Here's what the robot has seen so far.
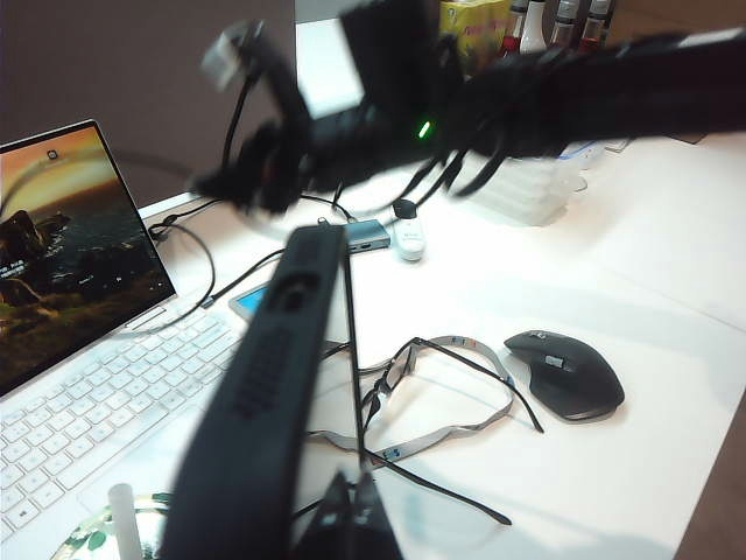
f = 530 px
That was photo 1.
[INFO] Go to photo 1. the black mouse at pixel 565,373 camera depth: 0.504 m.
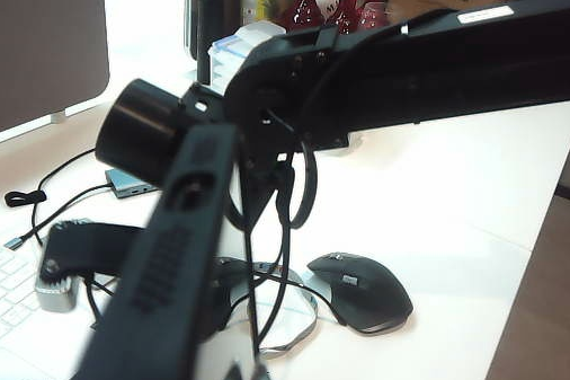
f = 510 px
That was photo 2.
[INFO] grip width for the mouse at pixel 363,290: 0.103 m.
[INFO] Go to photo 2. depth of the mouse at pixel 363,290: 0.536 m.
